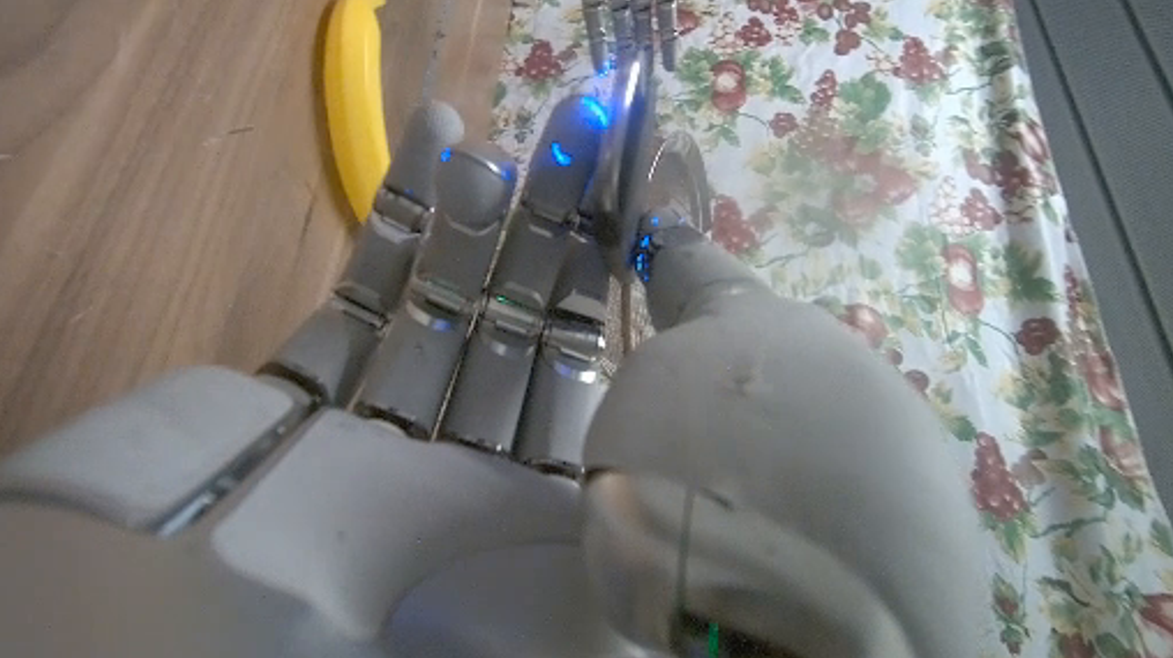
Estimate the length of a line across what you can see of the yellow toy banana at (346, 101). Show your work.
Real span ≈ 3.3 cm
Edges: (327, 102), (382, 101)
Apparent span = √((382 − 327)² + (102 − 101)²) = 55 px
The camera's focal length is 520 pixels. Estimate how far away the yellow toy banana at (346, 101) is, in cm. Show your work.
Depth = focal length × real span / apparent span = 520 × 3.3 / 55 = 31.2 cm
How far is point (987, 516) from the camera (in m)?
0.593
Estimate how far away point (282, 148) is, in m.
0.286
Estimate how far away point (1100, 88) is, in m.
1.351
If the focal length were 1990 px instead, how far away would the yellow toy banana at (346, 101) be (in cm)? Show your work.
Depth = focal length × real span / apparent span = 1990 × 3.3 / 55 = 119.4 cm
